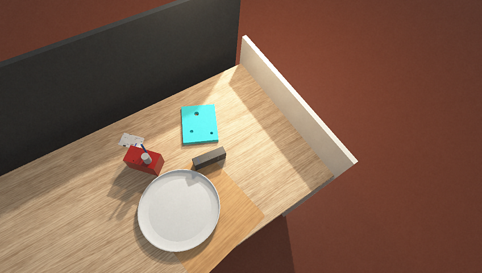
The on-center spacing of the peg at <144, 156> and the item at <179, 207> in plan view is 19 centimeters.
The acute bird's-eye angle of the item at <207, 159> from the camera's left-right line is 26 deg.
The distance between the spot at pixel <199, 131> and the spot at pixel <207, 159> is 14 centimeters.
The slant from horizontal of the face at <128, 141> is 0 deg.
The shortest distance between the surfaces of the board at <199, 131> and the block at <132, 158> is 10 centimeters.
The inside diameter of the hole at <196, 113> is 2 centimeters.
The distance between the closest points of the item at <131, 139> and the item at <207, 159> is 21 centimeters.
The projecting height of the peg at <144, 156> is 4 centimeters.
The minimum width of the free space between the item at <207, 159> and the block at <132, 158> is 11 centimeters.
